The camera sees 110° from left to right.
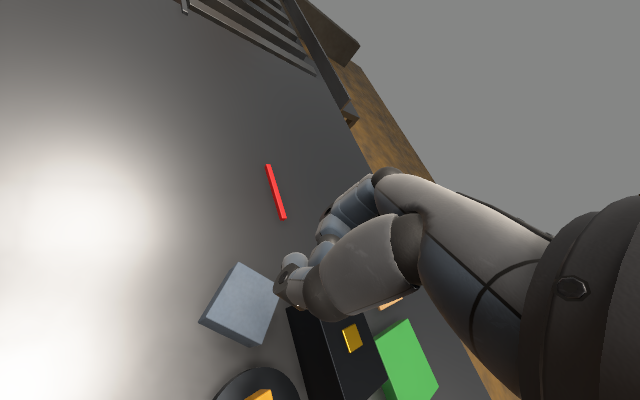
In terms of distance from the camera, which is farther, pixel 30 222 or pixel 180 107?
pixel 180 107

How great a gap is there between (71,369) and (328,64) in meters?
1.43

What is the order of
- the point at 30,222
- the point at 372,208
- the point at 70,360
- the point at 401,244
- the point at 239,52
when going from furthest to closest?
the point at 239,52
the point at 30,222
the point at 70,360
the point at 372,208
the point at 401,244

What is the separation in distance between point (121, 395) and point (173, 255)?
0.15 m

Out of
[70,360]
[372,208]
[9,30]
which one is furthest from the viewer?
[9,30]

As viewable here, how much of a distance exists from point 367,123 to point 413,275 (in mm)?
4073

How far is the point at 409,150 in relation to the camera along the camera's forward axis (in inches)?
179.22

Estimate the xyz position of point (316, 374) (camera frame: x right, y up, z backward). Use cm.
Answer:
(-0.5, -24.1, -31.0)

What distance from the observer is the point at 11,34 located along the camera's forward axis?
33.7cm

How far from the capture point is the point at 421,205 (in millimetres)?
72

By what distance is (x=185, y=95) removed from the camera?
48.5 cm

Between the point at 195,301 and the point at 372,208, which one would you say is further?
the point at 195,301

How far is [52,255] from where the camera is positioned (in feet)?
0.80

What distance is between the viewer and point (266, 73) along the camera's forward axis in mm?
761

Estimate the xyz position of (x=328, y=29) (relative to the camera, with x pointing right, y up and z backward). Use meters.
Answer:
(0.154, 3.091, -4.074)

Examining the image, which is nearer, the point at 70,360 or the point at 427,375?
the point at 70,360

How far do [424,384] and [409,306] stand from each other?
16.5cm

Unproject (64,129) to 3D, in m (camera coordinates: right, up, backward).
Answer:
(-0.357, 0.099, -0.314)

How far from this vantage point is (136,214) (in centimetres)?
31.3

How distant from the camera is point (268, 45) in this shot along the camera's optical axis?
1070mm

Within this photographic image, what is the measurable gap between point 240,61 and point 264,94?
136 mm

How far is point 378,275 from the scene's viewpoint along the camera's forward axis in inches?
2.74

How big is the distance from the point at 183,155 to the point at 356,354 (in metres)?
0.43
